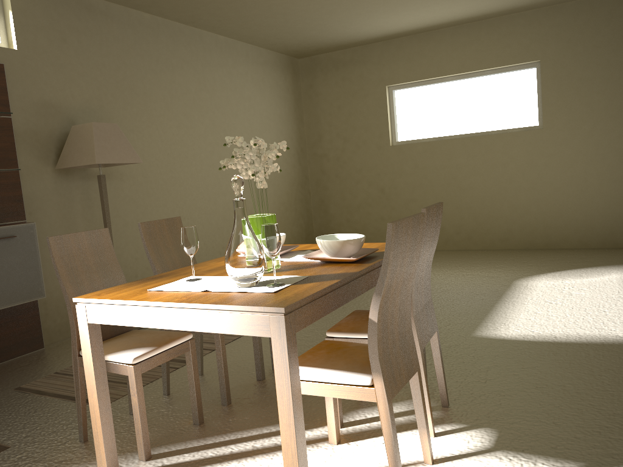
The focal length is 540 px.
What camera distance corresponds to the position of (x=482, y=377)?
118 inches

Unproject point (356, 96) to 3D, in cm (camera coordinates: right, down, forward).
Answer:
(66, -200, 789)

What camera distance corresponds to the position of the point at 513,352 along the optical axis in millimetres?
3338

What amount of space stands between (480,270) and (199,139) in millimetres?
3495

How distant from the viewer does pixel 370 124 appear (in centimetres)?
784

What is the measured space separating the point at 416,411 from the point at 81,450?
5.22ft

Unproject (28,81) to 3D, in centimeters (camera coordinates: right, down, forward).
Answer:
(-229, -123, 436)

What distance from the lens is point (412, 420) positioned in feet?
8.41

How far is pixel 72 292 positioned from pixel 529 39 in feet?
20.6

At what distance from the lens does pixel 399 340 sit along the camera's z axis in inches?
80.0

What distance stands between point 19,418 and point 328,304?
213 cm

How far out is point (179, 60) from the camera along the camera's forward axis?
5.93m

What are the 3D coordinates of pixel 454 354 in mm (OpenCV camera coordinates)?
(905, 763, 3407)

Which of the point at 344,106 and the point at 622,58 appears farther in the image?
the point at 344,106

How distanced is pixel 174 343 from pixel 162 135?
11.7ft

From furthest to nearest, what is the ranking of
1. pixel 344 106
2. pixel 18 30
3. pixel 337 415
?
pixel 344 106
pixel 18 30
pixel 337 415

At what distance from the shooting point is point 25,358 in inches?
163

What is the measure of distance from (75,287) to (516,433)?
2129mm

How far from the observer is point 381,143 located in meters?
7.81

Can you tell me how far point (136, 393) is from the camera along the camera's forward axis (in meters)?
2.36

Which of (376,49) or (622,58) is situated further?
(376,49)

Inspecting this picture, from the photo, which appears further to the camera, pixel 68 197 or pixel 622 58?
pixel 622 58

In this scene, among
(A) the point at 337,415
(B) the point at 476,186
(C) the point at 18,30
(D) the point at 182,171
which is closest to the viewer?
(A) the point at 337,415
